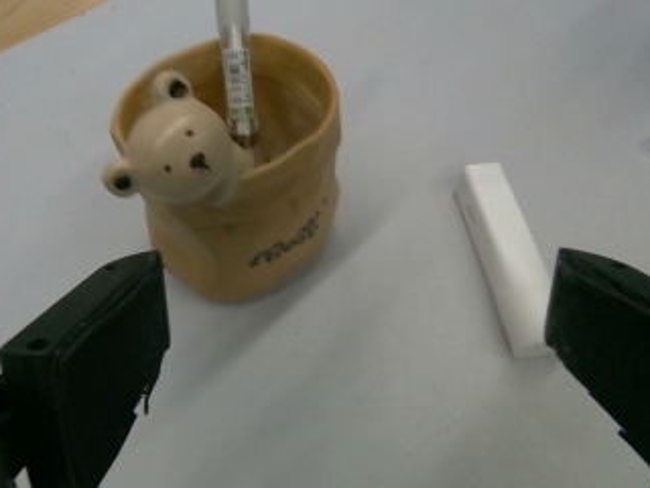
what is distance of the spot at pixel 413,171 to the camera
Reply in plain English.
The picture puts the spot at pixel 413,171 at a depth of 234mm.

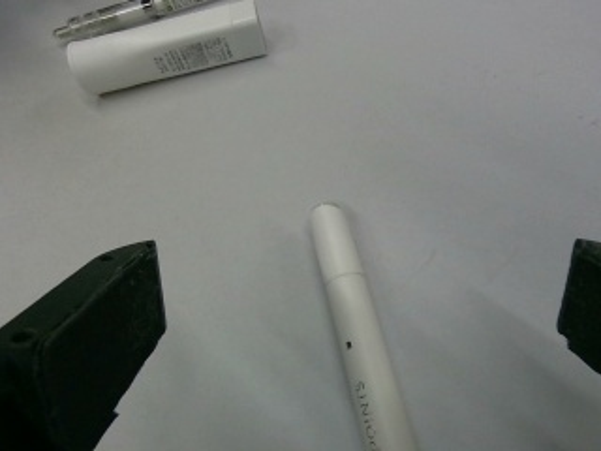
what is distance of the white pen at 357,339 to the camera
Reply in plain English.
The picture puts the white pen at 357,339 at a depth of 110mm.

